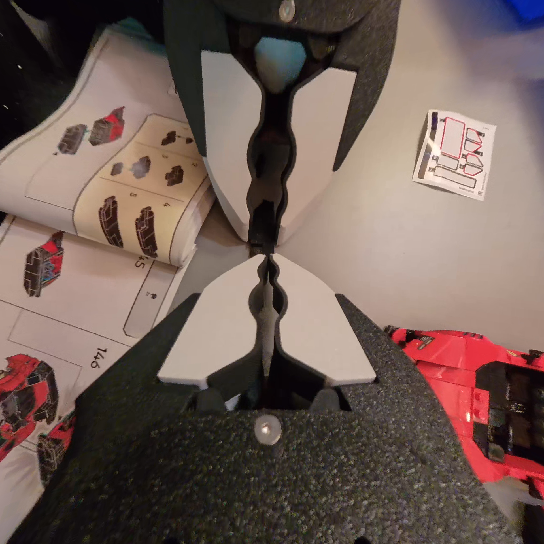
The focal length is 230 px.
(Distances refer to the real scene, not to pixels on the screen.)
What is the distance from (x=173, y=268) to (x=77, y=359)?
0.258ft

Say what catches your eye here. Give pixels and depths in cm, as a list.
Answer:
- sticker sheet (454,154): 17.0 cm

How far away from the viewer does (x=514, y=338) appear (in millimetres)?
148

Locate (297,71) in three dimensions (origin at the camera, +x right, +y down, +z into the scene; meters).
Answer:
(0.013, -0.101, 0.115)

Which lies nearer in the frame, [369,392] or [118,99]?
[369,392]

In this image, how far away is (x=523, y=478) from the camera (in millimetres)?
110

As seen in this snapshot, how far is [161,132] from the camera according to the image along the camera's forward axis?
0.535 feet

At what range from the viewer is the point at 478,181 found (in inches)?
6.62

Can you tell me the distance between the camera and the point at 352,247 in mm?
158

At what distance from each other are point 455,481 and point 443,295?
0.135m

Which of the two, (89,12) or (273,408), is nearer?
(273,408)

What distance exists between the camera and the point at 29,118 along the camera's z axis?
6.49 inches

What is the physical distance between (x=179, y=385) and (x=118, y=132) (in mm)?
182

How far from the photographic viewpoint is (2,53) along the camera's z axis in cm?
16.1

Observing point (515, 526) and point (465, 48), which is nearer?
point (515, 526)

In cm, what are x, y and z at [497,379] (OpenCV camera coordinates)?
(12.0, 5.7, 12.1)

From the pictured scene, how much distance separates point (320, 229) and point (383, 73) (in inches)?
3.31

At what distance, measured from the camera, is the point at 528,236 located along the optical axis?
0.528ft
